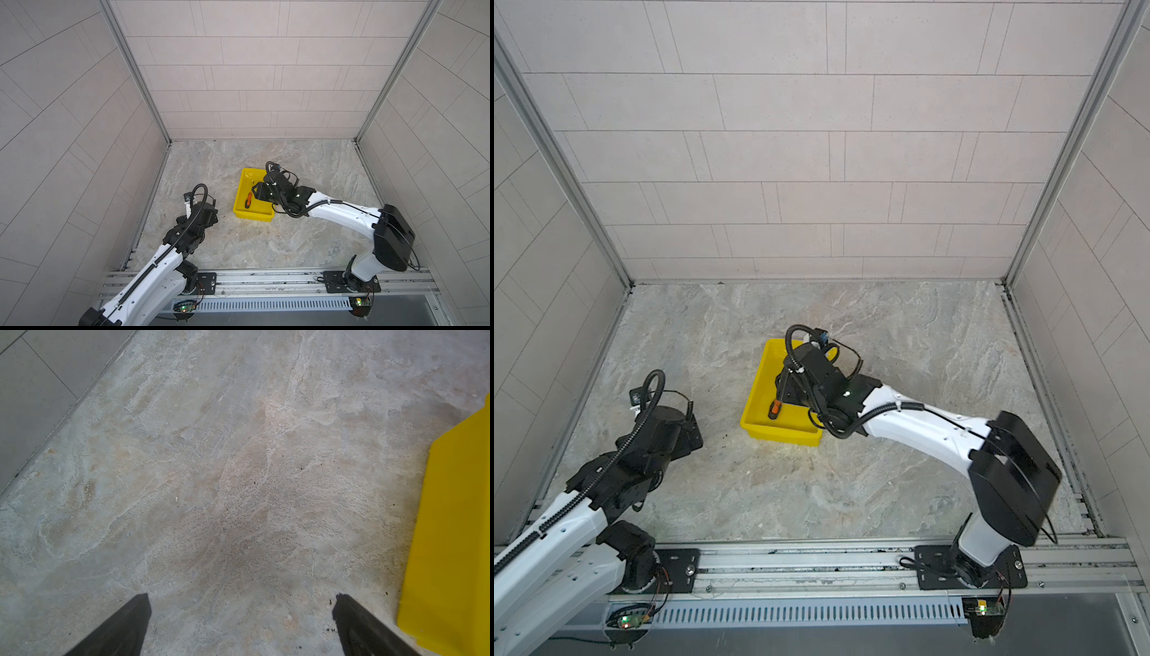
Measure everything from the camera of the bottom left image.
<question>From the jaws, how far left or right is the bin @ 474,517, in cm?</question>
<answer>Roughly 18.1 centimeters to the right for the bin @ 474,517.</answer>
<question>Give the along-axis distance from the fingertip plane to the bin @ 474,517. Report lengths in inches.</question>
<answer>The bin @ 474,517: 2.5 inches.</answer>
